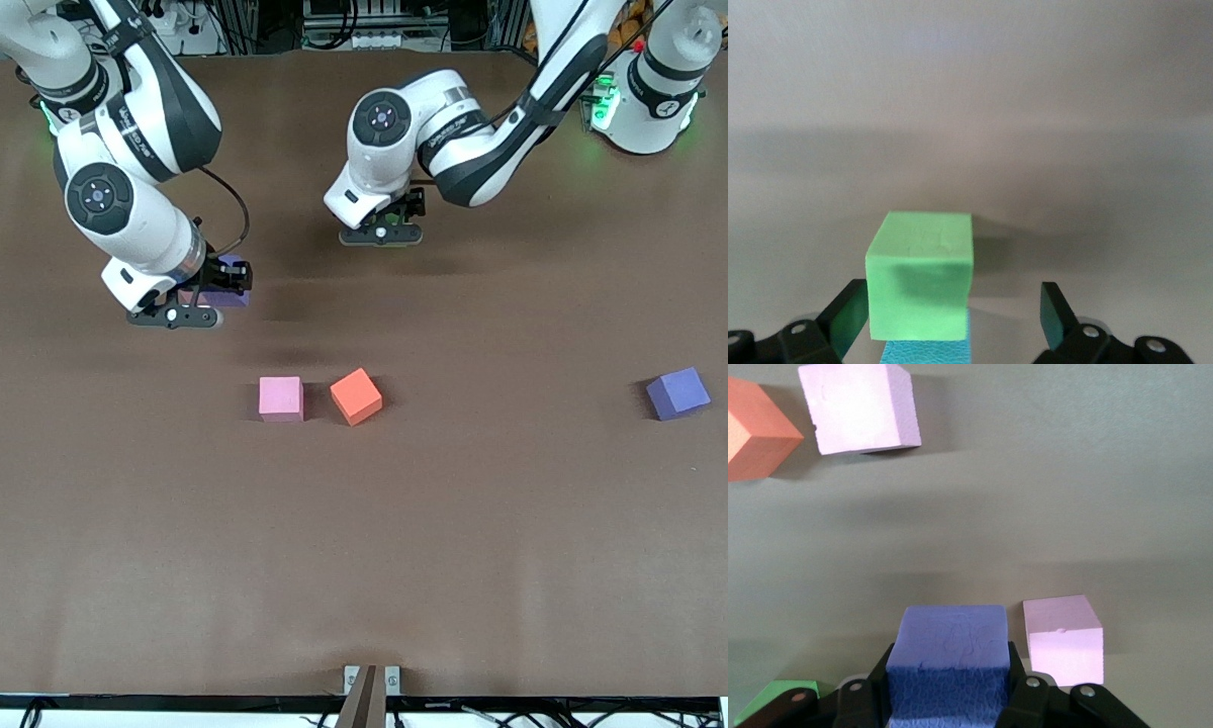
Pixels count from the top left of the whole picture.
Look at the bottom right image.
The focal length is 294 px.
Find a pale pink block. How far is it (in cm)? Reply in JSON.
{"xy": [1064, 638], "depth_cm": 24.7}
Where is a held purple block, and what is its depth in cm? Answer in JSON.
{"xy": [952, 649], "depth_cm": 13.5}
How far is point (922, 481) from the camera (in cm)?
27.7
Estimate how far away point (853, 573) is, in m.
0.315
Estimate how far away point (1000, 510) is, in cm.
27.9
